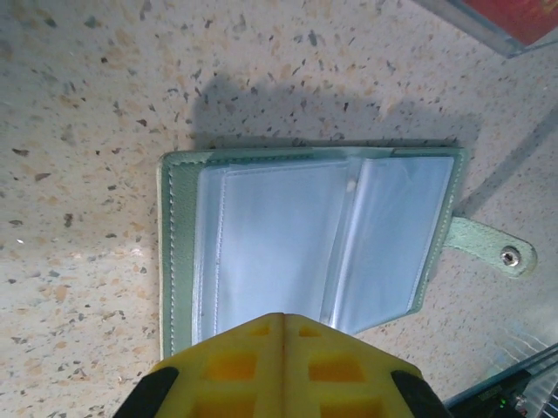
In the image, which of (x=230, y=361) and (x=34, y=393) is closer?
(x=230, y=361)

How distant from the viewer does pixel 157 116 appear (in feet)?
0.327

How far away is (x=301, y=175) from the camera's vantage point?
0.123m

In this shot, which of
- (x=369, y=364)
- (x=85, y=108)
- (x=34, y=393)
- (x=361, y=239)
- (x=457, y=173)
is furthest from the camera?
(x=457, y=173)

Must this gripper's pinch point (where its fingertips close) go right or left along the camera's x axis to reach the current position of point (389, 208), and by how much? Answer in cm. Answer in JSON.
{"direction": "right", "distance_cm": 5.0}

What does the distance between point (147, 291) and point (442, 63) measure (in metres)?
0.156

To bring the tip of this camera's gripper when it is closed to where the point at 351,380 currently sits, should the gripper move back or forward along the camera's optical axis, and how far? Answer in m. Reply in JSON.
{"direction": "back", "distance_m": 0.023}

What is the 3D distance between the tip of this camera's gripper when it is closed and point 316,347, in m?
0.022

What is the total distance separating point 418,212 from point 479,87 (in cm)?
7.2

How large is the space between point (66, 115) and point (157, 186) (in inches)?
1.21

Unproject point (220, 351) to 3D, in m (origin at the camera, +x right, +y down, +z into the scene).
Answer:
(-0.012, 0.030, 0.071)

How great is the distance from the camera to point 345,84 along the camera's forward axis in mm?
129

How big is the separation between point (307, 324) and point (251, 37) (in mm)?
86

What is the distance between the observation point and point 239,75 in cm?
10.8

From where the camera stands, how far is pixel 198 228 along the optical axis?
0.112m

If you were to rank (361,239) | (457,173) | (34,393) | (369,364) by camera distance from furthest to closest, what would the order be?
(457,173) → (361,239) → (34,393) → (369,364)

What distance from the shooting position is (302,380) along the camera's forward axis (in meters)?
0.061

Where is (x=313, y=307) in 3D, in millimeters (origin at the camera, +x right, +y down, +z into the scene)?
(16, 45, 154)

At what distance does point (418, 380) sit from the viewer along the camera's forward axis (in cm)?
6.0

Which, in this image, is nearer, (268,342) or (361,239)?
(268,342)

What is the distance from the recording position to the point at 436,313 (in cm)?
24.3

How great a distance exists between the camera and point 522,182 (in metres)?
0.236

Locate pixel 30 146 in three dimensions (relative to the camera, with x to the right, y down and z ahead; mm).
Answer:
(-64, -16, 87)

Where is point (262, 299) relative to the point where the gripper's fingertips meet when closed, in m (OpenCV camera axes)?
(-0.008, 0.002, 0.042)

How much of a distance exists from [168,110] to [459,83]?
139 millimetres

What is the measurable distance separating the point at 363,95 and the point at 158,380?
12.0 cm
